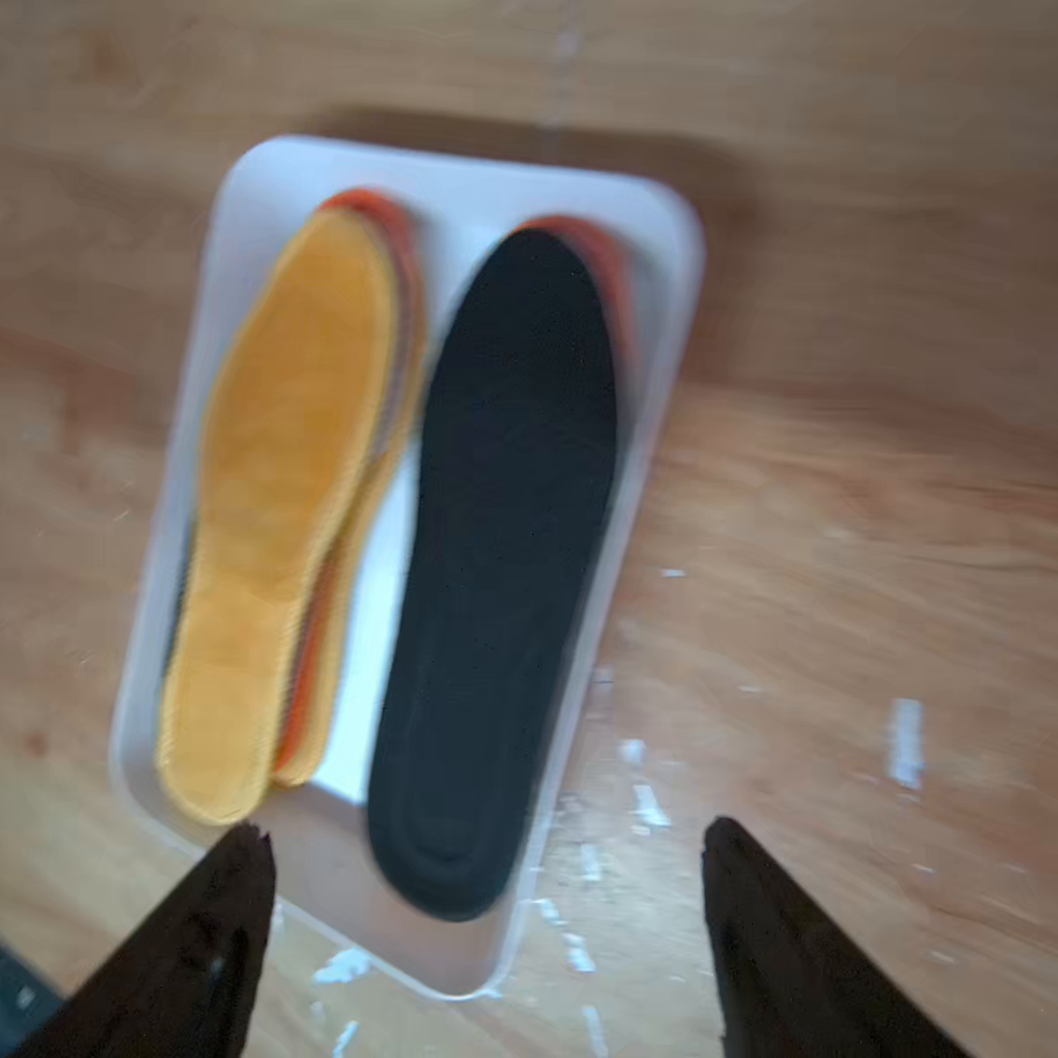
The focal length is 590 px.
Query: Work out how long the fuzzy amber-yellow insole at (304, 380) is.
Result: 24.4 centimeters
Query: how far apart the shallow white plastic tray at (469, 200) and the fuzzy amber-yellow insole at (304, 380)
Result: 9.2 centimeters
